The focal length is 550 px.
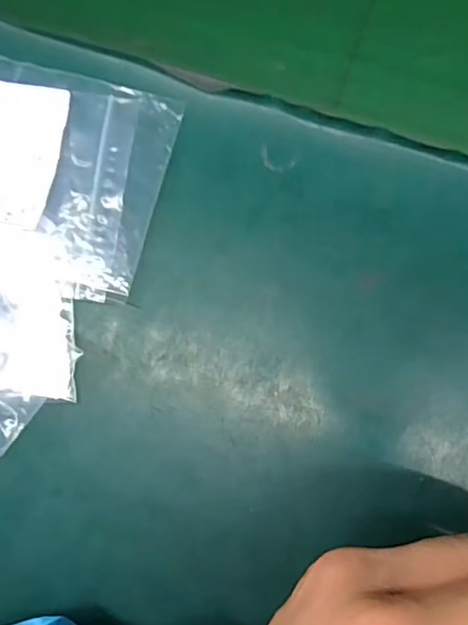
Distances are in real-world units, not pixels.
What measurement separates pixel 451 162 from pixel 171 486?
194 mm

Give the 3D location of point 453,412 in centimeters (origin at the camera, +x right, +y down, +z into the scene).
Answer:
(9.8, 4.4, 23.6)

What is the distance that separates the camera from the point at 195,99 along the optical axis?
0.886 feet

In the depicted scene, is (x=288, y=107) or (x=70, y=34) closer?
(x=288, y=107)

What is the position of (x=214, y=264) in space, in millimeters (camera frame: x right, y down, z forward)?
(-9, -21, 263)

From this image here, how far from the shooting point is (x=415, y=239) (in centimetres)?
24.8

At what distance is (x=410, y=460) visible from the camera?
23.5 cm

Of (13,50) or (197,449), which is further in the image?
(13,50)

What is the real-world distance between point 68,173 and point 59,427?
0.12m

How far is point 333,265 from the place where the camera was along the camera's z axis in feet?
0.83

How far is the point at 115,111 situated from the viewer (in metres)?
0.28

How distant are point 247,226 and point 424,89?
10.4cm

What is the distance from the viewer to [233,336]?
0.26 metres

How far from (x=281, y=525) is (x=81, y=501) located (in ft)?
0.31

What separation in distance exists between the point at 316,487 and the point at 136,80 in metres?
0.21

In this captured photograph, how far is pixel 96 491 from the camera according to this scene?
25.6 cm

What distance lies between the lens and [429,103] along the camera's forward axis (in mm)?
263

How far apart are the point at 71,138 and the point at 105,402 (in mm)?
125

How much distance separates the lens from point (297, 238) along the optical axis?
0.845ft

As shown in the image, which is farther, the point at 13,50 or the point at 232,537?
the point at 13,50

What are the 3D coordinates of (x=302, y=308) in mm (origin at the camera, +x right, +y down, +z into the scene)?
(31, -1, 252)
